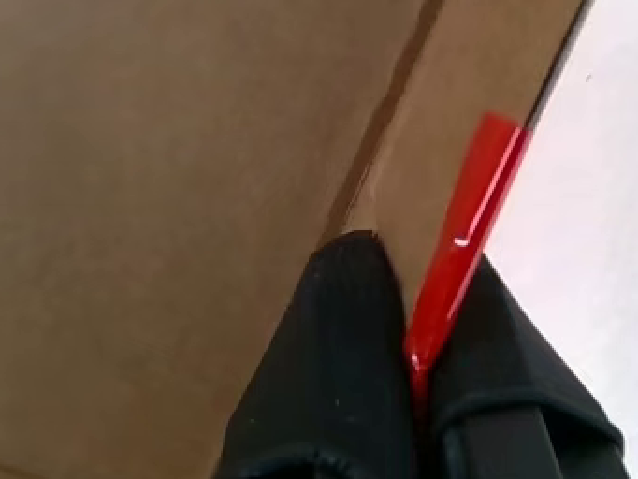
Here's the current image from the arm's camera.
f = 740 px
the point at [130, 38] z distance from camera ... 17 centimeters
the point at [251, 223] distance from viewpoint ... 17 centimeters
the point at [57, 217] to the point at [251, 223] dist ... 5 centimeters
spatial distance the point at [130, 38] to the point at [249, 116] ... 3 centimeters
